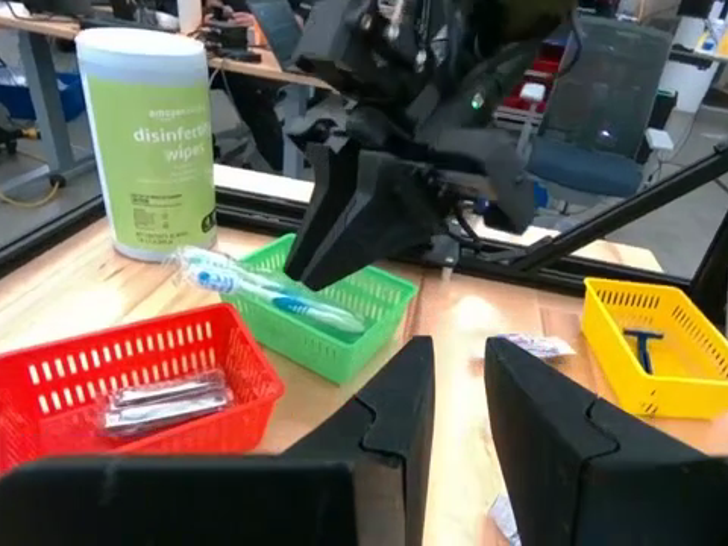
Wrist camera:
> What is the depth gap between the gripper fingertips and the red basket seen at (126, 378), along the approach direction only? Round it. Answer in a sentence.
The forward offset of the red basket seen at (126, 378) from the gripper's fingertips along the approach axis is 22 centimeters.
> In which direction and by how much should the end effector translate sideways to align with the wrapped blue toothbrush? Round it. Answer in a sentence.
Centering the tool tip on the wrapped blue toothbrush calls for a sideways translation of 13 centimeters to the left.
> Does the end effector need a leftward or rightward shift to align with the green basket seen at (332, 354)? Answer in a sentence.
The lateral correction needed for the green basket seen at (332, 354) is to the left.
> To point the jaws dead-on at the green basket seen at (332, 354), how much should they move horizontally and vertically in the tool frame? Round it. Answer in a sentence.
To center the green basket seen at (332, 354) on the tool axis, the gripper moves 8 centimeters to the left and 13 centimeters down.
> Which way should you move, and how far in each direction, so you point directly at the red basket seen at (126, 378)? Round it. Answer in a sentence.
The sideways and vertical offset from the gripper's axis to the red basket seen at (126, 378) is 23 centimeters to the left and 14 centimeters down.
